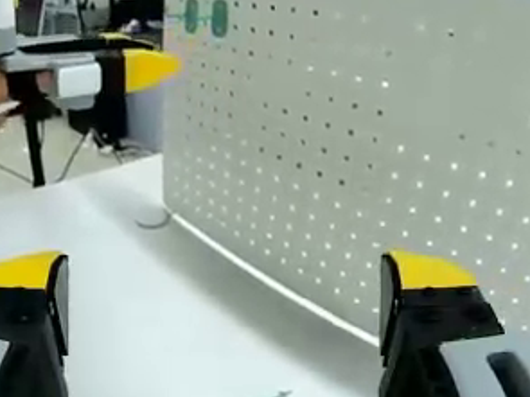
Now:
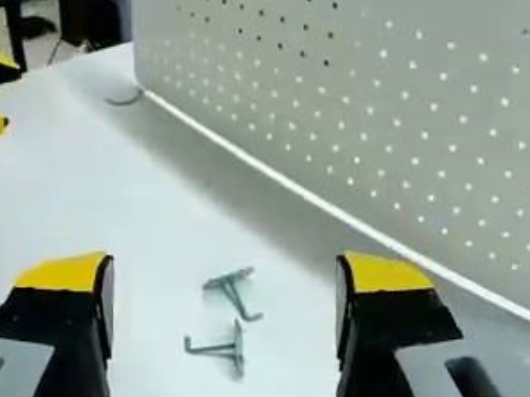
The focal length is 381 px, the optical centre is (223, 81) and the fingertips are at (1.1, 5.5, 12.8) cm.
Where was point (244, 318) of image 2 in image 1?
out of view
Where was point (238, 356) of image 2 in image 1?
out of view
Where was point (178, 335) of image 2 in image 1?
out of view
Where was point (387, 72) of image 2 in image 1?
[397, 191]
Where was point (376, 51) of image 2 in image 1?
[388, 173]
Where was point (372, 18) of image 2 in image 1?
[386, 146]
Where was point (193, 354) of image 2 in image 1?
out of view
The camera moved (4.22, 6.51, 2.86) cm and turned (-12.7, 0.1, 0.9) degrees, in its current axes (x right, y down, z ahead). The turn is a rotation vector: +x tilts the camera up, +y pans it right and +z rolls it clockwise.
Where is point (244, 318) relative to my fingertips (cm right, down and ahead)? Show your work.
Same point in image 1: out of view, so can't triangulate
Estimated depth ≈ 25.2 cm
Right of the camera ≈ 1.6 cm
Down from the camera ≈ 18.2 cm
Offset = (right, down, depth) - fingertips = (1.6, 18.2, 25.2) - (1.1, 5.5, 12.8) = (0.5, 12.7, 12.4) cm
Between the fingers? no
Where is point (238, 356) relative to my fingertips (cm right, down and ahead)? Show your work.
Same point in image 1: out of view, so can't triangulate
Estimated depth ≈ 21.2 cm
Right of the camera ≈ 1.0 cm
Down from the camera ≈ 18.9 cm
Offset = (right, down, depth) - fingertips = (1.0, 18.9, 21.2) - (1.1, 5.5, 12.8) = (-0.1, 13.4, 8.4) cm
Between the fingers? no
